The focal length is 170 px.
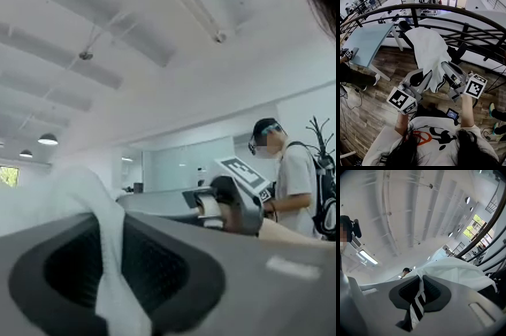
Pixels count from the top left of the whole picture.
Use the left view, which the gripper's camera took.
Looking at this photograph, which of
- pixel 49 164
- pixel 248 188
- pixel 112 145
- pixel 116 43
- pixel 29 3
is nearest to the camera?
pixel 248 188

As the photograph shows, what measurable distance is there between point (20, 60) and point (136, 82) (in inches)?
110.41

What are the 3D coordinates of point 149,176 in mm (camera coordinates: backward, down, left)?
(-5736, 287, 597)

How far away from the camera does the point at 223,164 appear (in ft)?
0.749

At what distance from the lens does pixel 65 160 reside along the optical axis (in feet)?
17.841

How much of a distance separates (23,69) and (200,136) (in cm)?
491.7

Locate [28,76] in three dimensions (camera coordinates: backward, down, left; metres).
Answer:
(-2.851, -2.141, 3.295)

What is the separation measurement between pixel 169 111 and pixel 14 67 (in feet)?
12.230

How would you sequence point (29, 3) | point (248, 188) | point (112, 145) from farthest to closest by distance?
1. point (112, 145)
2. point (29, 3)
3. point (248, 188)

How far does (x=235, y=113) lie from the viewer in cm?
275.7

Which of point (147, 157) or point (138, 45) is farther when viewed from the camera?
point (147, 157)

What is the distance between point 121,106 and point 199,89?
1.979 m

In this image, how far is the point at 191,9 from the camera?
191.5cm

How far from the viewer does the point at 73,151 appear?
16.411 ft

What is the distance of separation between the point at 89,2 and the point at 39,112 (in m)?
3.874

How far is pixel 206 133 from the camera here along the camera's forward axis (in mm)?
4756

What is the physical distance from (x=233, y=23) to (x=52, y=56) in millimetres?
3507

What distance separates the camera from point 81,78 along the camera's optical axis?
3331mm

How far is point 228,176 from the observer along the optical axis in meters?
0.210

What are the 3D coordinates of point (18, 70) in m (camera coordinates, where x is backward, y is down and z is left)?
(-2.555, -2.175, 3.390)

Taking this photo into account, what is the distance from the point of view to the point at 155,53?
3.004 m

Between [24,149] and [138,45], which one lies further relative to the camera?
[24,149]

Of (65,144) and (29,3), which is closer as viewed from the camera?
(29,3)
